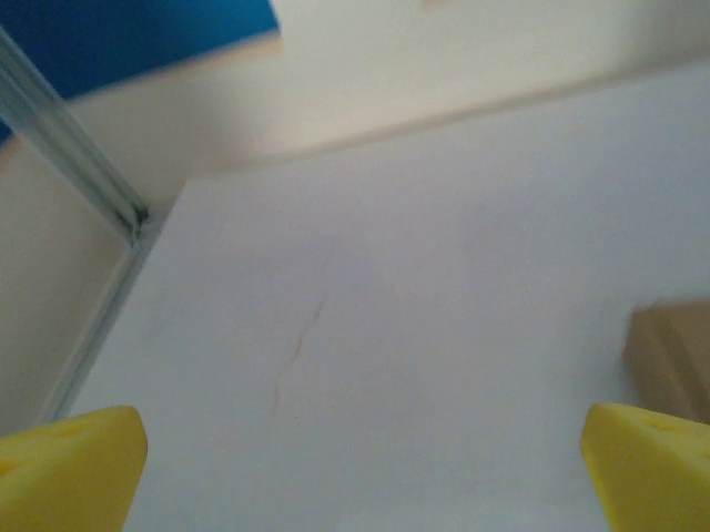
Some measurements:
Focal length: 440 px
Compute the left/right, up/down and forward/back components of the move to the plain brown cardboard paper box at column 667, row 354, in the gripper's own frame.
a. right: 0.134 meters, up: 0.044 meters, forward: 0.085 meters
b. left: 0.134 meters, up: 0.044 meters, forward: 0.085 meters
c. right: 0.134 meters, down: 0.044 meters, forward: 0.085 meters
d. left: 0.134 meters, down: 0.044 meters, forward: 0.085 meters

c

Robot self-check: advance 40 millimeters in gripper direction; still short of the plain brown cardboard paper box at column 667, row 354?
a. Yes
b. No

a

